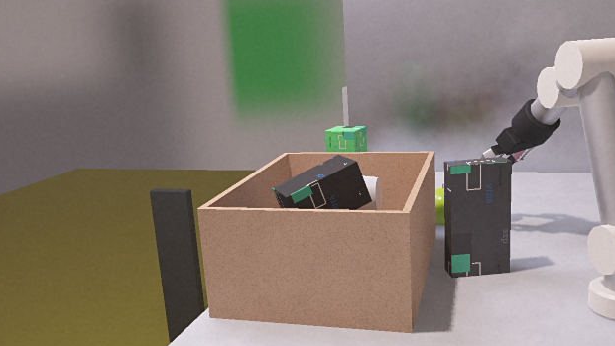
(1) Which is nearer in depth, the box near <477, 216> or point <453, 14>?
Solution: the box near <477, 216>
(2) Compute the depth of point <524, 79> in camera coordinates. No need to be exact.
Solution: 63 inches
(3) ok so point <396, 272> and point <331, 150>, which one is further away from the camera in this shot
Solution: point <331, 150>
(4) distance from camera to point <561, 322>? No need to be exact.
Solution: 32 inches
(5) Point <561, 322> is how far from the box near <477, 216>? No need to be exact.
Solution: 8 inches
